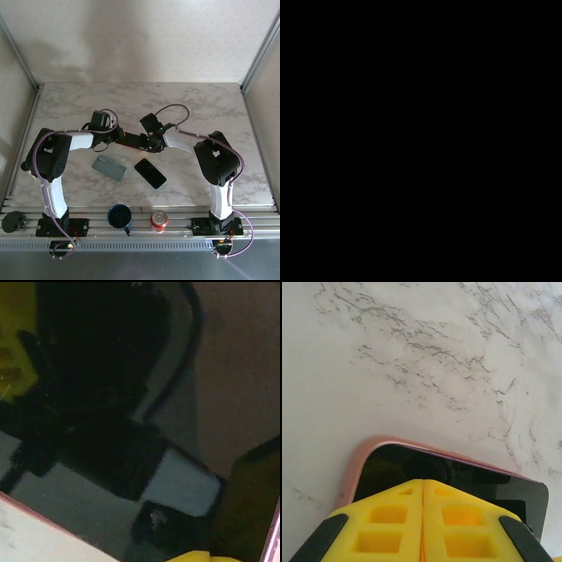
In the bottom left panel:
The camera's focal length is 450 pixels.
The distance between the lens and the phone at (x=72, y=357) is 10.9cm.
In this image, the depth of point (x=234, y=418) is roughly 9.1cm.
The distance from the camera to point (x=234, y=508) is 9.5cm.
